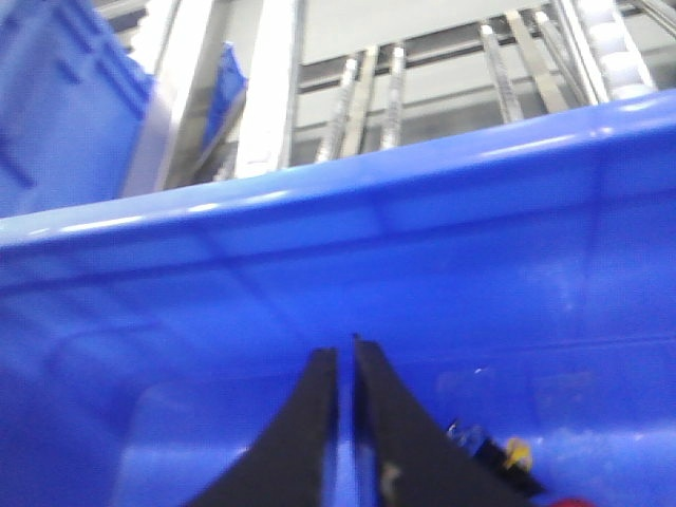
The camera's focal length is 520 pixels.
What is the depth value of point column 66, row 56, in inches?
That's 16.3 inches.
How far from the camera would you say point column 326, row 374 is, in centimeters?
Close to 9.7 centimeters.
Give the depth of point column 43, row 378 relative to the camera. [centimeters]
Point column 43, row 378 sits about 27.5 centimeters away.
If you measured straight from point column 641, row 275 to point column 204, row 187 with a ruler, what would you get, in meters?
I'd say 0.176 meters.
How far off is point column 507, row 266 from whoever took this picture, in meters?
0.208 meters, roughly.
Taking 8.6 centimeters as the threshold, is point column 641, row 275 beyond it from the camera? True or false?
true
